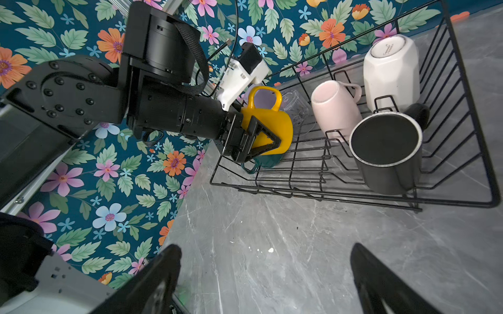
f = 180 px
- Would panning the wrist camera slightly left bring the pale pink mug at (338, 115) nearer the image centre?
- No.
- Would turning the camera right swing it toward or away from the rack at (448, 173)?
- Toward.
- Dragging the black mug at (386, 135) to the left in the image: away from the centre or toward the centre?
- Toward the centre.
- Suppose you trimmed away the left half of the picture. Would most of the pale pink mug at (338, 115) remain?
- Yes.
- Would someone who claims the black mug at (386, 135) lies right of the image centre be mistaken?
- No.
